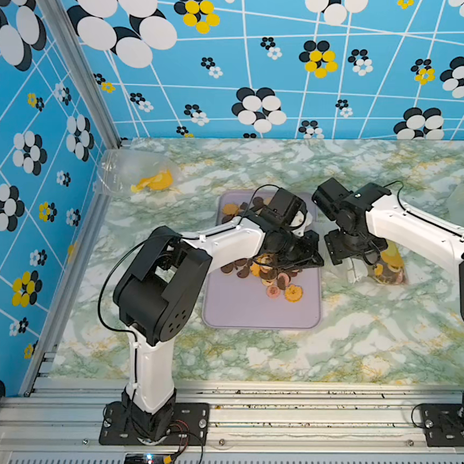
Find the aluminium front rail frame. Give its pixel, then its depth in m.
(271, 432), 0.749 m
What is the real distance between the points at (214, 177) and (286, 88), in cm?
33.0
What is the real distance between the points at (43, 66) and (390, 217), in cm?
83.9
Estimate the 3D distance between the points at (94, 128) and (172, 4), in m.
0.461
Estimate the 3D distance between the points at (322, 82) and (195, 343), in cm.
73.7
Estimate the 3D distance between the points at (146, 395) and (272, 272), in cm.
39.3
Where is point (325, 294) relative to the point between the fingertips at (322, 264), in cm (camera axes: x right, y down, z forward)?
0.8, 7.1, 0.3
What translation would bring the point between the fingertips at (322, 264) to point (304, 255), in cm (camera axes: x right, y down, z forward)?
-4.6, -3.8, -8.6
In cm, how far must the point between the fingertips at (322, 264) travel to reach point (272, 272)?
11.9
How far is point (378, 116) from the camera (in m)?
1.194
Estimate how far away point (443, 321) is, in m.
0.880
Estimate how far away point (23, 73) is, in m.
0.858
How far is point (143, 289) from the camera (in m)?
0.520
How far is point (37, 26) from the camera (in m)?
0.895
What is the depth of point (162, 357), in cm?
58.9
